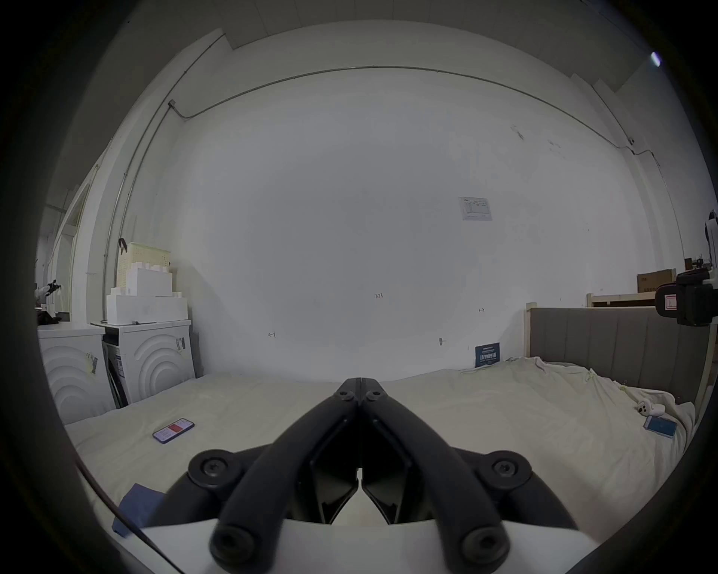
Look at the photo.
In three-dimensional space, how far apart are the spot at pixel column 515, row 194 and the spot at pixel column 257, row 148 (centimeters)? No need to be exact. around 194 centimeters
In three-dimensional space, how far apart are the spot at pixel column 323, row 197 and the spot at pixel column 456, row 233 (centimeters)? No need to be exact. around 83 centimeters
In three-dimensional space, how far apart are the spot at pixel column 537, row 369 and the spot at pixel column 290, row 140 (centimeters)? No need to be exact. around 209 centimeters
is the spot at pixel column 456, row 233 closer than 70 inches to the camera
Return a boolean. true
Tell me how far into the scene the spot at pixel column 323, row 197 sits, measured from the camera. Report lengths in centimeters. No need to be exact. around 122 centimeters
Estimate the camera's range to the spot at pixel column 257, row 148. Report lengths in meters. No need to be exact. around 1.27 meters
